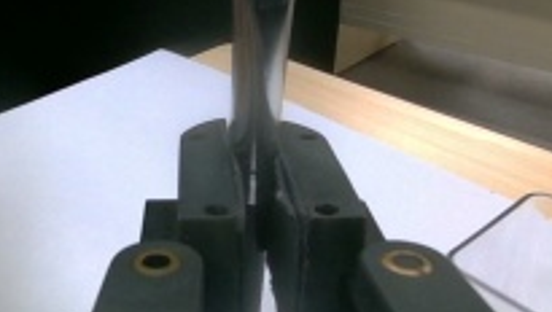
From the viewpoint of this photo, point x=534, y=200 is 23.8 cm away.
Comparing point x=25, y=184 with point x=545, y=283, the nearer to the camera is point x=545, y=283.
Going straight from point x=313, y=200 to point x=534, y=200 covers 18.5 cm.
